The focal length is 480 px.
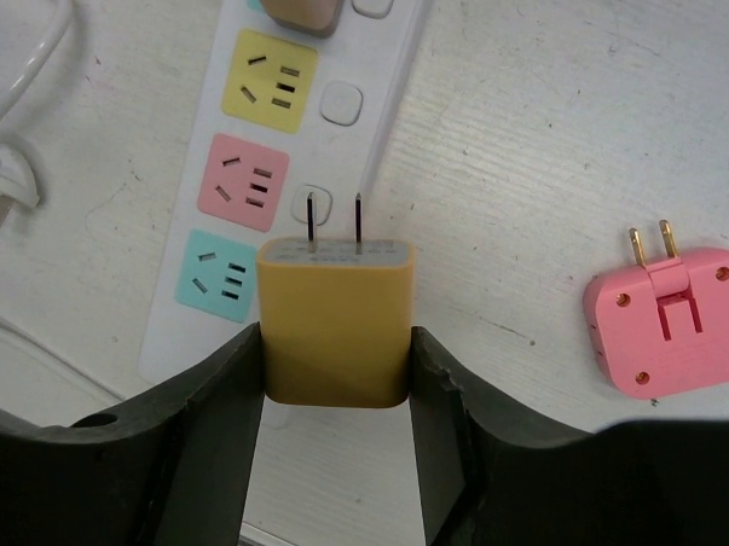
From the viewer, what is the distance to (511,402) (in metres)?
0.088

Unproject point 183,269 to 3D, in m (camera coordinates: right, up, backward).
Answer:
(-0.080, 0.001, -0.207)

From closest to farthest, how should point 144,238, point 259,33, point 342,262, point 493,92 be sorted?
point 342,262
point 259,33
point 493,92
point 144,238

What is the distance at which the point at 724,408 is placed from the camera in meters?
0.218

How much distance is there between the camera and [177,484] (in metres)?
0.071

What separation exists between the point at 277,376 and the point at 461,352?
0.122 meters

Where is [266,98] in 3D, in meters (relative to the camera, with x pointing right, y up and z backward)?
(-0.040, 0.070, -0.192)

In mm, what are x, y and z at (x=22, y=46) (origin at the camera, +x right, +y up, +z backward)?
(-169, 112, -232)

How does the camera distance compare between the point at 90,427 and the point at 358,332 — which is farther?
the point at 358,332

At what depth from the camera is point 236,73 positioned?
19.2 cm

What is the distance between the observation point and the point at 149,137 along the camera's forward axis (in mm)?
231

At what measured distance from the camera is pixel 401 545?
0.810 feet

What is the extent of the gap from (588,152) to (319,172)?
0.118 m

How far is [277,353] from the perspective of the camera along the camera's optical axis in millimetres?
127

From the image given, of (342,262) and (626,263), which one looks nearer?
(342,262)

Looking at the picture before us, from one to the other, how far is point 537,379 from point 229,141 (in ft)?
0.580

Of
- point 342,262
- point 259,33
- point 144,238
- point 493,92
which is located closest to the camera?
point 342,262

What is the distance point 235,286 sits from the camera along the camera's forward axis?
0.205 meters

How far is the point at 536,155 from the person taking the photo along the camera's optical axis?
212 mm

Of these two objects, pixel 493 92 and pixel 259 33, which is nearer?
pixel 259 33

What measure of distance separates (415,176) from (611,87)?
0.091 m

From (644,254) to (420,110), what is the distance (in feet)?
0.392

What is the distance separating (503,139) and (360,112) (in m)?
0.068
